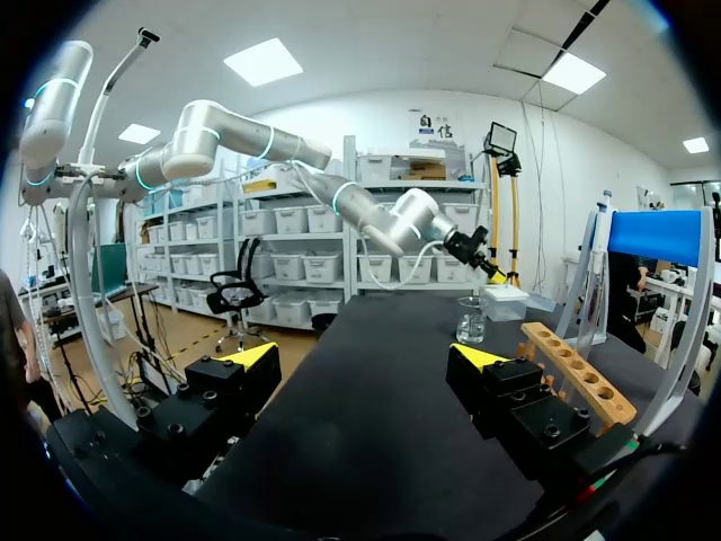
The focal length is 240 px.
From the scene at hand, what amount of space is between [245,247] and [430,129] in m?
2.20

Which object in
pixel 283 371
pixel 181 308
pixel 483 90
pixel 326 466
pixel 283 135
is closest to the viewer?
pixel 326 466

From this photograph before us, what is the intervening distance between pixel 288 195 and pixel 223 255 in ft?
3.07

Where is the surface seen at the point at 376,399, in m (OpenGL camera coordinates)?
(0.016, -0.184, -0.285)

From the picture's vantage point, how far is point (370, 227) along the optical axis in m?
0.58

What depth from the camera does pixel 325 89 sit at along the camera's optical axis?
7.143ft

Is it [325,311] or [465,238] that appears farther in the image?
[325,311]

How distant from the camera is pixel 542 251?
6.980 feet

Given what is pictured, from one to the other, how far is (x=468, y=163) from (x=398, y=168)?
770mm

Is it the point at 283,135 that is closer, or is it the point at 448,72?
the point at 283,135

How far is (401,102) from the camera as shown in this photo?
218.7 cm

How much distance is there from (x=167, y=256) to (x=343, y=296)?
97.25 inches

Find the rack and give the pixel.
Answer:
(577, 382)

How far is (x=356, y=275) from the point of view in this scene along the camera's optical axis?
1.99m

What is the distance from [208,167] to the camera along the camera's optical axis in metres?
0.43

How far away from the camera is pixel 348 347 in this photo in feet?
1.45

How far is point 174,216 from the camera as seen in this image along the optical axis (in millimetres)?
2582

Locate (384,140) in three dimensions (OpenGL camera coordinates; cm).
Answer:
(20.8, 130.1, -227.3)
